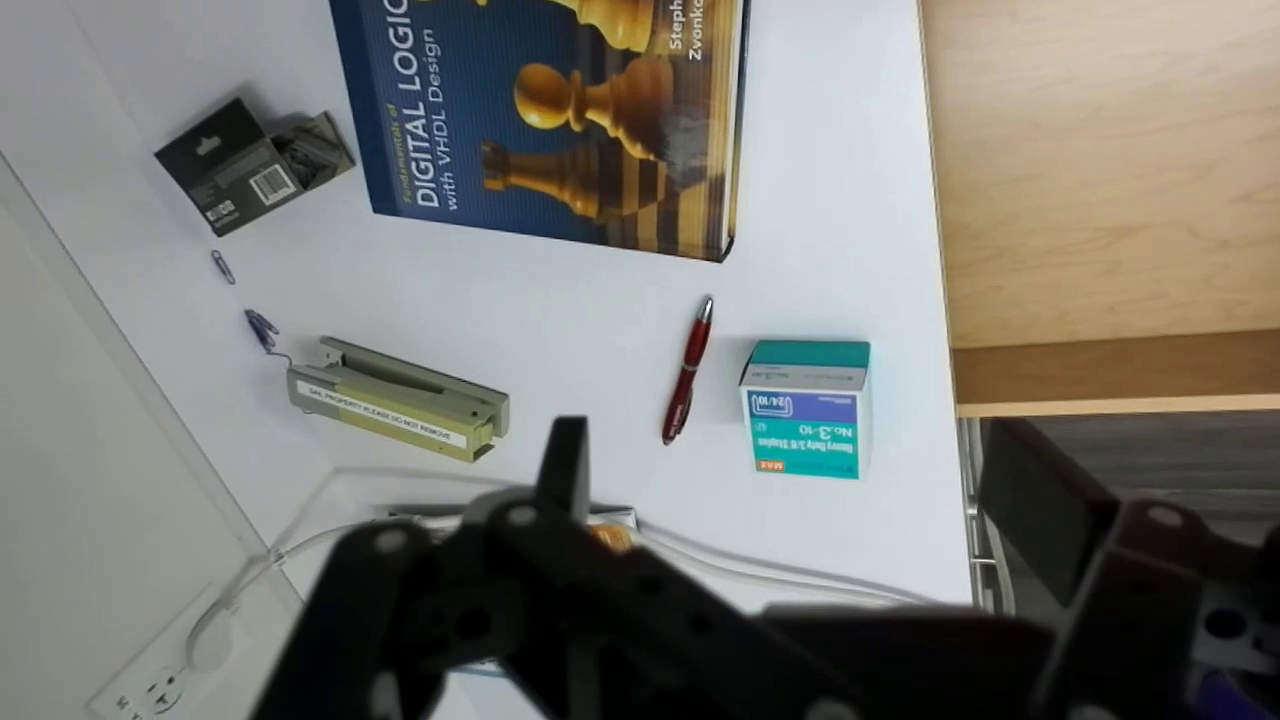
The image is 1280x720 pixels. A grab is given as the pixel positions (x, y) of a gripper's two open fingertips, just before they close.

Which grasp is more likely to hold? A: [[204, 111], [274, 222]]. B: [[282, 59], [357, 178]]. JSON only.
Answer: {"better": "A", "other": "misses"}

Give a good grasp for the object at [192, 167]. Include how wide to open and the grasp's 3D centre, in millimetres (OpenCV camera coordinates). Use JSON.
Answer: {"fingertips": [[222, 99], [297, 211]], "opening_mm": 90, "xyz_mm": [-286, -153, 546]}

